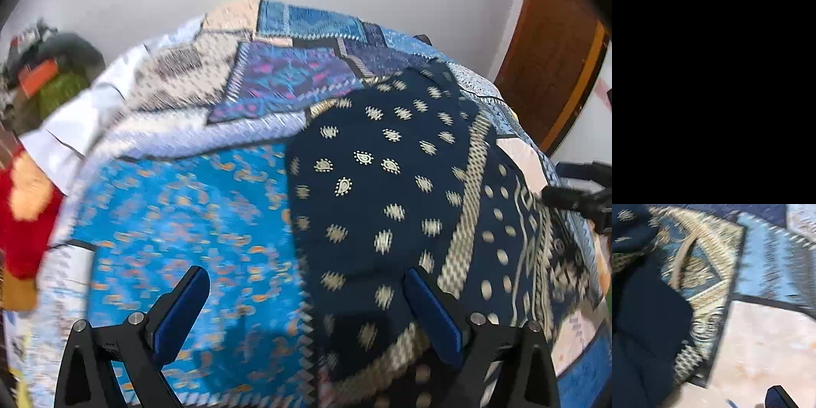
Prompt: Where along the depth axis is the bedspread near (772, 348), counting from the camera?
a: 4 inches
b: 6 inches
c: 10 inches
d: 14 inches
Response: b

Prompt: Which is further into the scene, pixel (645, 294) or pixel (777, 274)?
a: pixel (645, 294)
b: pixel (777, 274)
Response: b

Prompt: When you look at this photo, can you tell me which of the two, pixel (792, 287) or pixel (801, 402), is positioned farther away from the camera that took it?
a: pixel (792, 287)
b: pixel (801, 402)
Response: a

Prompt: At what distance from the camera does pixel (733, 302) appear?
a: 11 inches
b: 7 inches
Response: b

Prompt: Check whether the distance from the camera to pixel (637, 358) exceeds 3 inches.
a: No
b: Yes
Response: b

